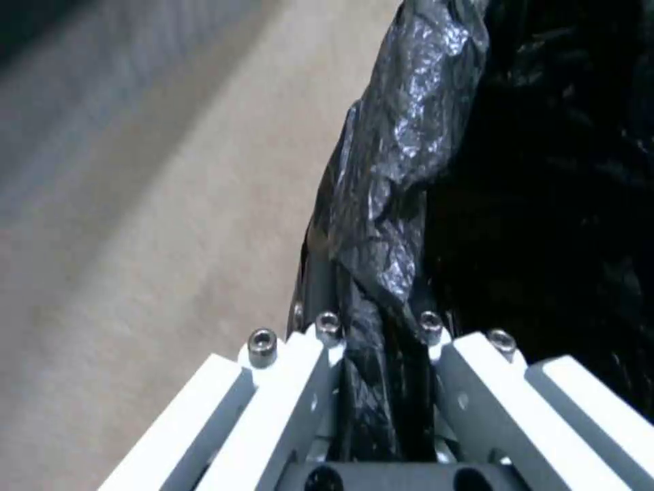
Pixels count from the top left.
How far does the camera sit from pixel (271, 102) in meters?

Looks like 0.614 m.

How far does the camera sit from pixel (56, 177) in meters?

Looks like 0.451 m.

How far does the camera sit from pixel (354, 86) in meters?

Looks like 0.663 m.

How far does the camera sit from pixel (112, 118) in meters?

Looks like 0.502 m.

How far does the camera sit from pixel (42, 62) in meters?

Looks like 0.370 m.

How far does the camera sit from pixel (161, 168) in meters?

Looks like 0.503 m.

